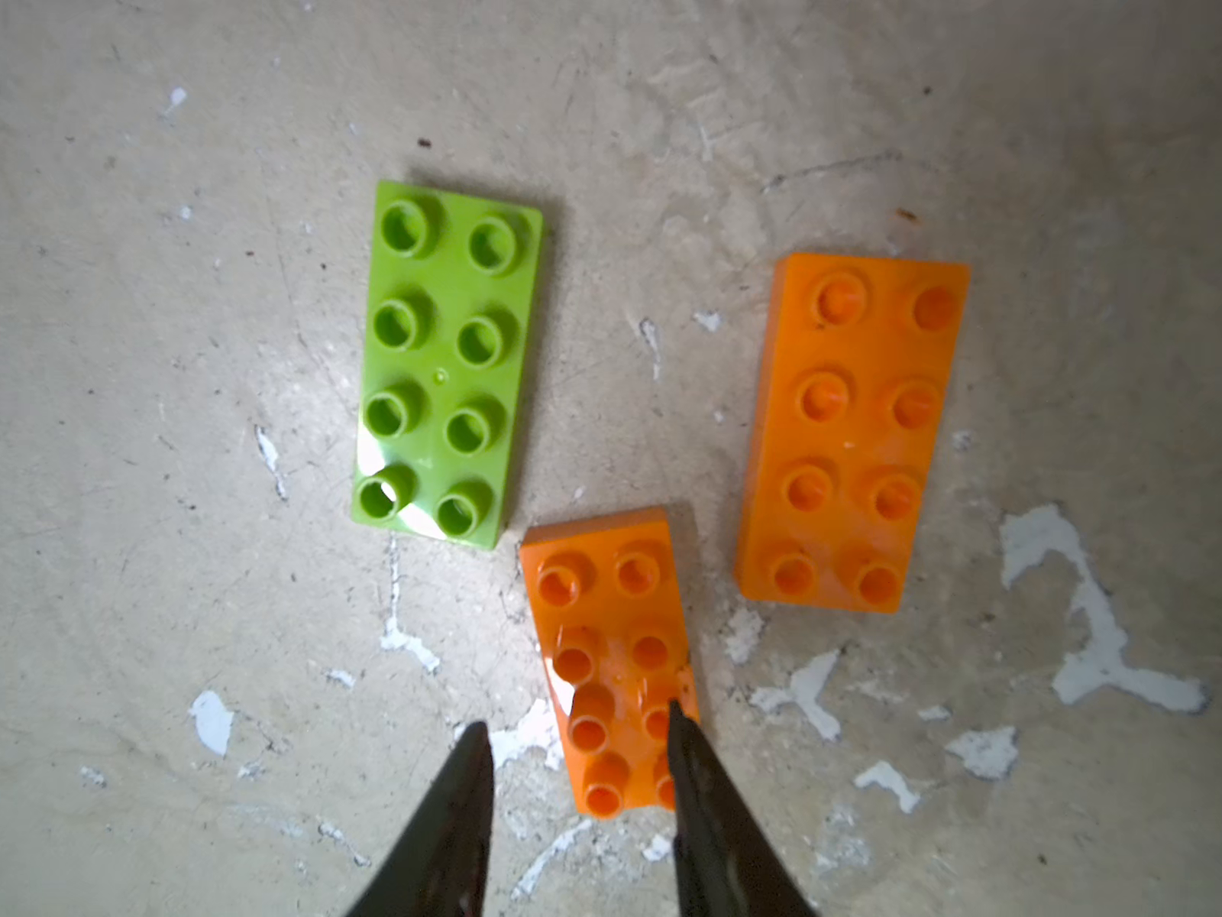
[request] Depth reading at the orange brick at (862, 316)?
[reply] around 3.7 in
[request] Could you tell me the width of the lime green lego brick at (454, 250)?
[reply] around 1.2 in
[request] How far should the jaws open to grab the orange brick at (862, 316)?
[reply] around 1.3 in
[request] what depth is the lime green lego brick at (454, 250) at
[reply] around 3.8 in
